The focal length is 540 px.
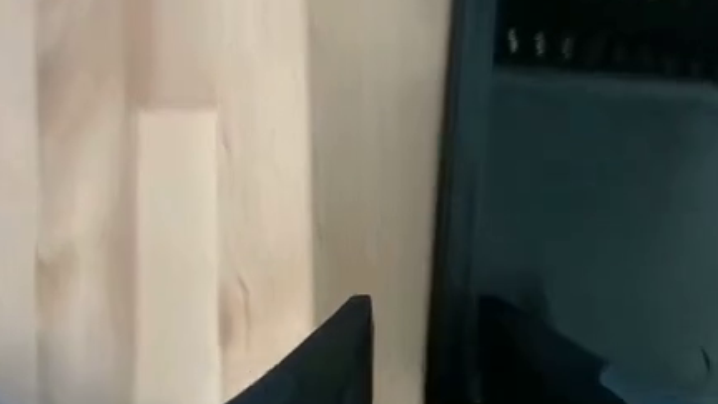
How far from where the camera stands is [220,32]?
0.976 feet

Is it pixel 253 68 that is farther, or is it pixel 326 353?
pixel 253 68

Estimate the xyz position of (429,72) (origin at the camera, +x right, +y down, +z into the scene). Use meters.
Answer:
(0.040, -0.073, 0.305)

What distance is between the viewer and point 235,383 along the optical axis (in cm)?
28.4

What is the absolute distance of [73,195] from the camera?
0.285 metres

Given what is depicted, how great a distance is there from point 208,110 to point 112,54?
5.8 cm

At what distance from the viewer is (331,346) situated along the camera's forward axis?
79 mm

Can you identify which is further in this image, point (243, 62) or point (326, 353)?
point (243, 62)

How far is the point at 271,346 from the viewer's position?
28.7 cm

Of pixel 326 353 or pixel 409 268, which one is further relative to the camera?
pixel 409 268

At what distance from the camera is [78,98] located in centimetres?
28.9

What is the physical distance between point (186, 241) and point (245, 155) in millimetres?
55

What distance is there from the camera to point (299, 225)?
29.3cm

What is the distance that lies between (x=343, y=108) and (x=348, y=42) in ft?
0.123

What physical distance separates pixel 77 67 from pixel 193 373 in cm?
17.2

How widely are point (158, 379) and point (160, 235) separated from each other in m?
0.075

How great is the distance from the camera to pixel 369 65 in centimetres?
30.2

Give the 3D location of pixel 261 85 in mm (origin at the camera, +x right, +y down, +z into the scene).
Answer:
(-52, -63, 297)

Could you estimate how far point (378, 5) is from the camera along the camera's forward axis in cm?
30.5

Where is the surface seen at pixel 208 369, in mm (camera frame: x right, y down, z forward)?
(-79, 88, 283)

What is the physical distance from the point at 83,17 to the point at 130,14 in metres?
0.024
